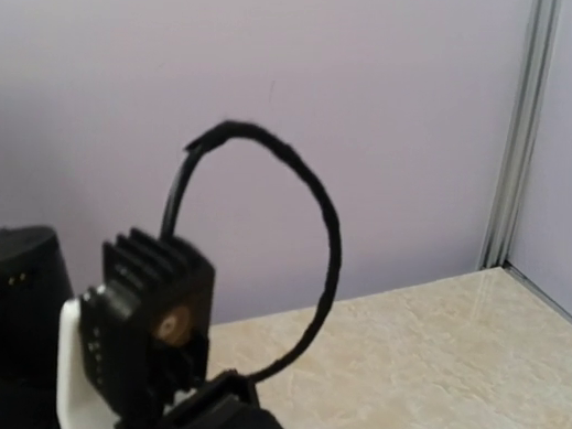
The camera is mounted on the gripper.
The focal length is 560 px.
distance camera to point column 71, row 85: 56.8 cm.
measured depth of point column 344, row 122: 72.1 cm.
camera range to point column 153, row 254: 14.8 cm.
depth at point column 149, row 255: 14.7 cm.
point column 503, row 226 depth: 90.1 cm.
farther from lens, point column 482, row 415 or point column 457, row 33: Point column 457, row 33.
